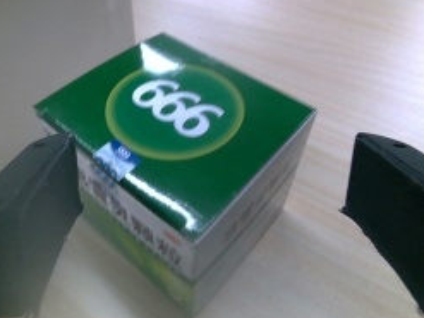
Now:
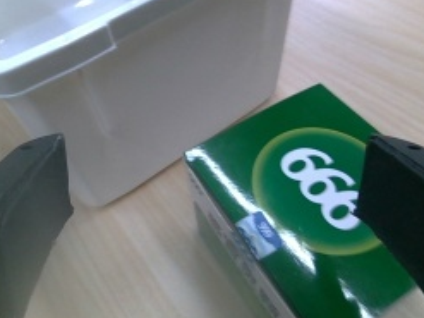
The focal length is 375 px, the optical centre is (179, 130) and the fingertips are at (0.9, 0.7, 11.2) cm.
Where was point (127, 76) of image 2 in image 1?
out of view
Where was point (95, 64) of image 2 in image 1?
out of view
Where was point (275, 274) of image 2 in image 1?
[137, 186]
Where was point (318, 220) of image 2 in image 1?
[171, 134]
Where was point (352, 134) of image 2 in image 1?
[199, 64]
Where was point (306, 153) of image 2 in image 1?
[156, 84]
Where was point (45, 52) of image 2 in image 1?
out of view
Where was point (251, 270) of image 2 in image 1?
[119, 200]
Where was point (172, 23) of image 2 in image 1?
out of view
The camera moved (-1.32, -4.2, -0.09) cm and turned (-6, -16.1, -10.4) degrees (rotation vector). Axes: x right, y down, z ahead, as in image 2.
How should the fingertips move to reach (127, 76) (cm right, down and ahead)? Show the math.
Match in image 1: out of view, so can't triangulate
Estimated depth ≈ 16.4 cm
Right of the camera = (x - centre x) * depth / focal length = (127 - 179) * 16.4 / 375 = -2.3 cm
Down from the camera = (y - centre y) * depth / focal length = (76 - 130) * 16.4 / 375 = -2.4 cm
From the fingertips = (right, down, depth) - fingertips = (-2.3, -2.4, 16.4) - (0.9, 0.7, 11.2) = (-3.2, -3.1, 5.2) cm
If I closed now, would that point be between the fingertips? no
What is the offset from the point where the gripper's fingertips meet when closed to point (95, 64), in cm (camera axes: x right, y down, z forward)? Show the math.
Match in image 1: out of view, so can't triangulate
Estimated depth ≈ 14.8 cm
Right of the camera = (x - centre x) * depth / focal length = (95 - 179) * 14.8 / 375 = -3.3 cm
Down from the camera = (y - centre y) * depth / focal length = (64 - 130) * 14.8 / 375 = -2.6 cm
From the fingertips = (right, down, depth) - fingertips = (-3.3, -2.6, 14.8) - (0.9, 0.7, 11.2) = (-4.2, -3.3, 3.6) cm
If I closed now, would that point be between the fingertips? no
